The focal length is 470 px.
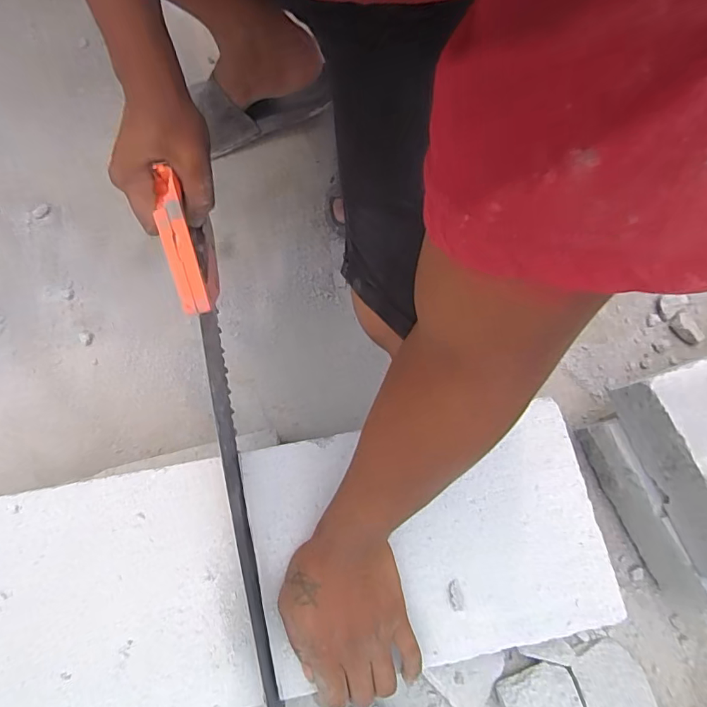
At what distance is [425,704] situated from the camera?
1.625ft

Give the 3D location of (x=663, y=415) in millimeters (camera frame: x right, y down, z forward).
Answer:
(281, 58, 452)

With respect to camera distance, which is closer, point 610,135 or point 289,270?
point 610,135

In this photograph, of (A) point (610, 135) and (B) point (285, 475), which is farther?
(B) point (285, 475)

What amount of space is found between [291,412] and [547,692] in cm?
39.9

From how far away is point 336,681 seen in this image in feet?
1.09

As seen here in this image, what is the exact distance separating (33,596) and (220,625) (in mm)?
151

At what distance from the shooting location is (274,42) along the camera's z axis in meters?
0.54

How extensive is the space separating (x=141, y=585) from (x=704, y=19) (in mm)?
431

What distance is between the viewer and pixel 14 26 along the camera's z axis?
0.69 m

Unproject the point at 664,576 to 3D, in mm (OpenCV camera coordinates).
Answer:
(334, 243, 527)

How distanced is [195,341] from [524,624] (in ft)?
1.50

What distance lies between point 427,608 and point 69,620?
0.29 meters

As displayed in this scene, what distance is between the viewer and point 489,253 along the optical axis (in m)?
0.15

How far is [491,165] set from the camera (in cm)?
13.6

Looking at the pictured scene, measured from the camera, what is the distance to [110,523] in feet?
1.20

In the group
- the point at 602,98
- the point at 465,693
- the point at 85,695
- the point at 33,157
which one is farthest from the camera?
the point at 33,157

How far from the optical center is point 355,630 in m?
0.33

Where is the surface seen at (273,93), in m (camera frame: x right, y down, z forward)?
(-0.103, -0.324, 0.591)

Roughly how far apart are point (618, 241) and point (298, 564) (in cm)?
31.3

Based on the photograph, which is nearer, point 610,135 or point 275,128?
point 610,135

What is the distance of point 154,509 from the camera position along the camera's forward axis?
37.4 centimetres

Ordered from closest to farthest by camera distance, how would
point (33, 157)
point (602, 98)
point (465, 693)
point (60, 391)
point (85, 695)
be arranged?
point (602, 98) < point (85, 695) < point (465, 693) < point (60, 391) < point (33, 157)
